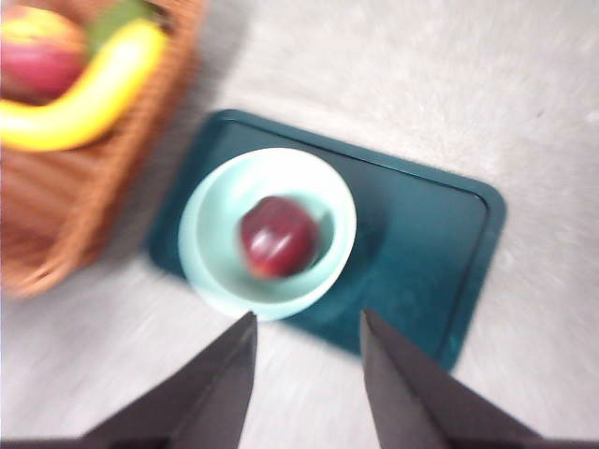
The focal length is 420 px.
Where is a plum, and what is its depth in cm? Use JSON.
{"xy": [277, 231], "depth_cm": 28.6}
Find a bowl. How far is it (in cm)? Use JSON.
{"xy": [296, 175], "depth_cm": 31.9}
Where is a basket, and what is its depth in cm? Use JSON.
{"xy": [61, 195], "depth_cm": 39.2}
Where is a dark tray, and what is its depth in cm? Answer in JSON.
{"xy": [429, 222], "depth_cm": 33.1}
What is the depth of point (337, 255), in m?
0.294
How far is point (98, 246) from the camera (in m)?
0.367
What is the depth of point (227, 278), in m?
0.304
